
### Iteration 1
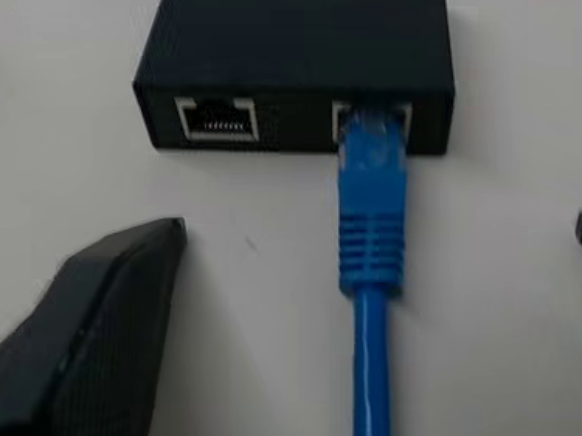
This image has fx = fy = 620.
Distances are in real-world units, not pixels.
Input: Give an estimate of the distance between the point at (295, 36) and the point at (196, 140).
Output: The actual distance between the point at (295, 36) and the point at (196, 140) is close to 1.1 inches.
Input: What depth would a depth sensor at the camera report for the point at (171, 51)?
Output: The estimated depth of the point at (171, 51) from the camera is 4.4 inches.
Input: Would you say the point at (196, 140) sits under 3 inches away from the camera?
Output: Nope
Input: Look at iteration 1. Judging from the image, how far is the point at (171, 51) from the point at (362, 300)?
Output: A straight line from the point at (171, 51) to the point at (362, 300) would be 2.2 inches long.

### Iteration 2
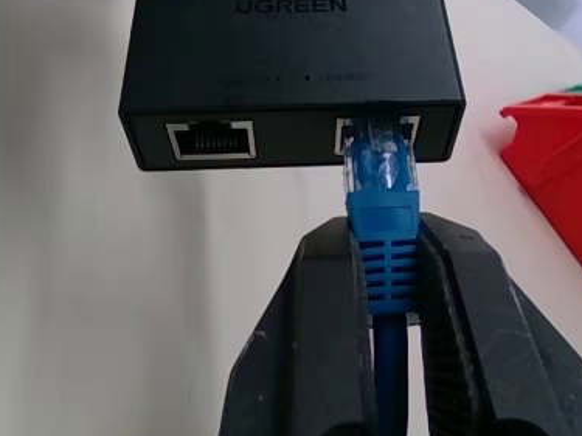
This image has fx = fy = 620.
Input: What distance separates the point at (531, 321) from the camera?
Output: The depth of the point at (531, 321) is 2.8 inches.
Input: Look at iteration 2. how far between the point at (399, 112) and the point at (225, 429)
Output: The distance of the point at (399, 112) from the point at (225, 429) is about 2.6 inches.
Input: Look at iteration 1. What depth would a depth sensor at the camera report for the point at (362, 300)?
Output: The camera is separated from the point at (362, 300) by 3.8 inches.

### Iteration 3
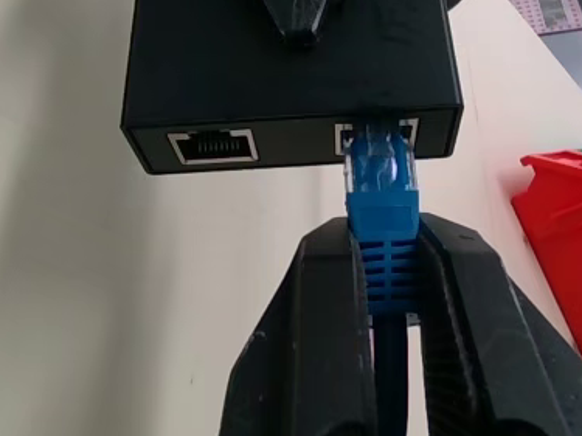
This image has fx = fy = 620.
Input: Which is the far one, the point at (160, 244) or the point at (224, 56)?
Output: Between the point at (224, 56) and the point at (160, 244), the one that lies farther from the camera is the point at (160, 244).

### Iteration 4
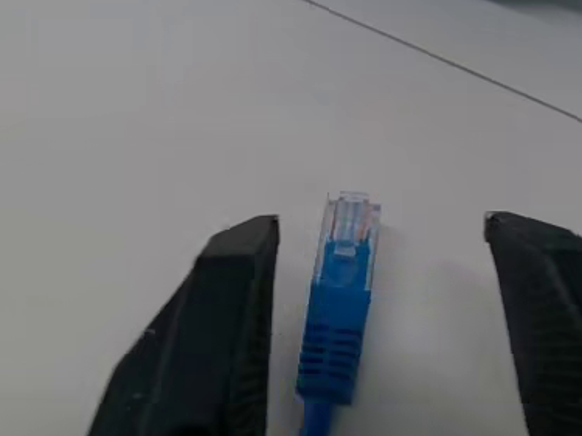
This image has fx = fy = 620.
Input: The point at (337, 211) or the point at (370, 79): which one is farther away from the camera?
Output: Between the point at (370, 79) and the point at (337, 211), the one that lies farther from the camera is the point at (370, 79).
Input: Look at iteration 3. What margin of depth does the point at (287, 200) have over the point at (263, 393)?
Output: With the point at (263, 393) set to zero depth, the point at (287, 200) sits at 7.8 inches.
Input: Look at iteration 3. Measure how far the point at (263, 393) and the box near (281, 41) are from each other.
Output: The actual distance between the point at (263, 393) and the box near (281, 41) is close to 2.5 inches.
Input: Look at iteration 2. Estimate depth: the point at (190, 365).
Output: The photo places the point at (190, 365) at a depth of 8.0 inches.
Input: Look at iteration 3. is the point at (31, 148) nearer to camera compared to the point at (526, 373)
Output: Nope
